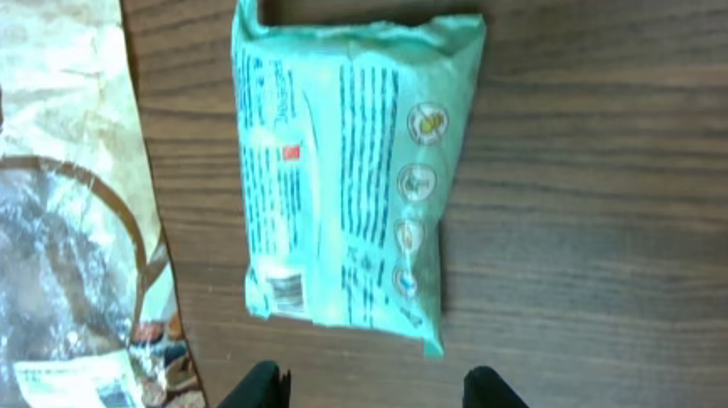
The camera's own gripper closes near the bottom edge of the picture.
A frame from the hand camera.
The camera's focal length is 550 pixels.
Operator: How far forward until the jaws are level with the teal packet @ [357, 91]? Answer in inches. Tell me briefly.
Robot: Estimated 3.2 inches.
Operator: Can you confirm the jaws are lined up with the teal packet @ [357, 91] to within 2 inches? Yes or no?
Robot: yes
Operator: How far should I advance the hand so its fingertips are level with the white barcode sticker @ [88, 385]? Answer in inches. Tell me briefly.
Robot: It's 4.5 inches.
Operator: Check whether the white barcode sticker @ [88, 385] lies right of the TCP. Yes or no?
Robot: no
Operator: Can you tell me the distance from the gripper's fingers to the snack bag @ [7, 188]? Answer in inches. Tell me briefly.
Robot: It's 7.4 inches.
